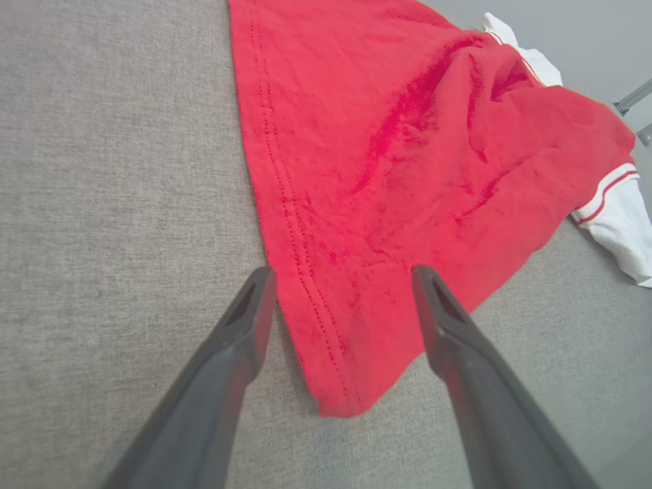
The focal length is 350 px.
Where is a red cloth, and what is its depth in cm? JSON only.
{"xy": [428, 160], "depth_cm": 19.6}
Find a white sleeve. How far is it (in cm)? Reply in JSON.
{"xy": [613, 215], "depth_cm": 28.5}
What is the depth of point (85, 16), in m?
0.16
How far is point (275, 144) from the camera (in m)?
0.17
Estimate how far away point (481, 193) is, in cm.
22.4
